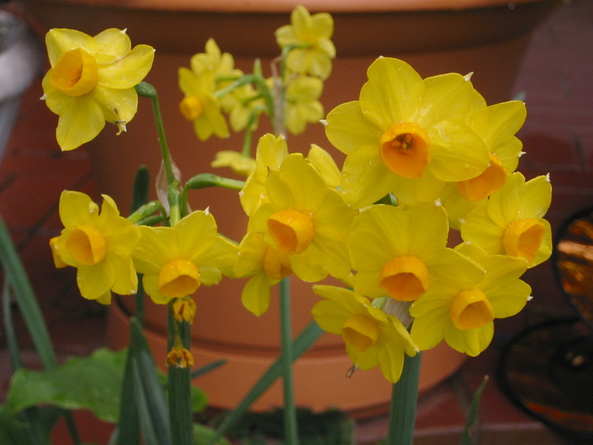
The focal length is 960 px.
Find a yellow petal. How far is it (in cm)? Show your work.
Position in the image: (127, 69)
Endpoints: (100, 84), (153, 53)
Apparent span = √((153 - 100)² + (84 - 53)²) = 61 px
True span ≈ 1.4 cm
Distance from the camera = focal length · true span / apparent span = 960 · 1.4 / 61 = 22.0 cm
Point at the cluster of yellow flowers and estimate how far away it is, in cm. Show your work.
Position in the image: (320, 201)
Endpoints: (59, 137), (549, 248)
Apparent span = √((549 - 59)² + (248 - 137)²) = 502 px
True span ≈ 11.1 cm
Distance from the camera = focal length · true span / apparent span = 960 · 11.1 / 502 = 21.2 cm
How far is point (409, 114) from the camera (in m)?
0.201
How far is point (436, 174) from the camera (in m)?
0.196
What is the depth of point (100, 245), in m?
0.221
